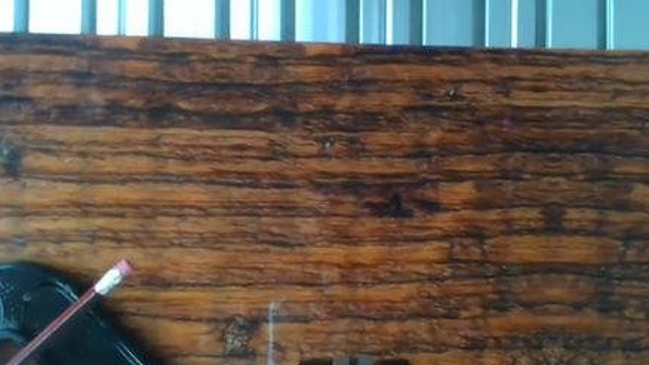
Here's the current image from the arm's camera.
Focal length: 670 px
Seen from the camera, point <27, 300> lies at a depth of 0.398 metres.
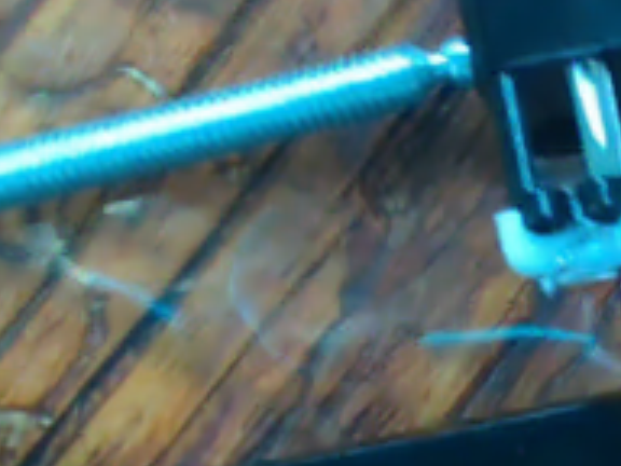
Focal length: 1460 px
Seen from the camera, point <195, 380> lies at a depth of 0.372 metres.
